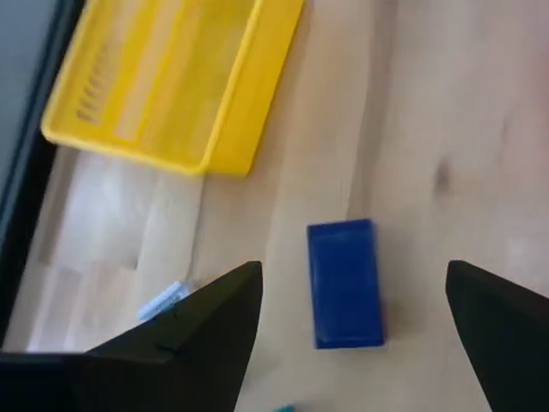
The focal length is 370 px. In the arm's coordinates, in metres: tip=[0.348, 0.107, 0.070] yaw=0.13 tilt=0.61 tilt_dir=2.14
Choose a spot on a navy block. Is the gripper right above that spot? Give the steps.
Navy block: at (344, 284)
Going straight down, the gripper lands at: (390, 277)
Offset right in the picture ≈ -0.019 m
Offset up in the picture ≈ -0.004 m
Picture right, in the arm's axes = (cos(yaw), sin(yaw)) = (cos(0.13), sin(0.13)) = (0.992, 0.130)
Picture up, in the arm's axes = (-sin(yaw), cos(yaw)) = (-0.130, 0.992)
Move = offset right × picture right + offset up × picture up = -0.019 × (0.992, 0.130) + (-0.004) × (-0.130, 0.992) = (-0.018, -0.006) m
Target = tip + move = (0.348, 0.107) + (-0.018, -0.006) = (0.330, 0.101) m
Length of the move = √((-0.018)² + (-0.006)²) = 0.019 m
Lined up (within 0.02 m)? 0.019 < 0.02, so yes
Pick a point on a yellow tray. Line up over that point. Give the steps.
Yellow tray: at (172, 79)
Going straight down, the gripper lands at: (390, 277)
Offset right in the picture ≈ -0.136 m
Offset up in the picture ≈ 0.129 m
Picture right, in the arm's axes = (cos(yaw), sin(yaw)) = (cos(0.13), sin(0.13)) = (0.992, 0.130)
Picture up, in the arm's axes = (-sin(yaw), cos(yaw)) = (-0.130, 0.992)
Move = offset right × picture right + offset up × picture up = -0.136 × (0.992, 0.130) + 0.129 × (-0.130, 0.992) = (-0.152, 0.110) m
Target = tip + move = (0.348, 0.107) + (-0.152, 0.110) = (0.196, 0.217) m
Length of the move = √((-0.152)² + 0.110²) = 0.188 m
Already lined up (within 0.02 m)? 0.188 ≥ 0.02, so no
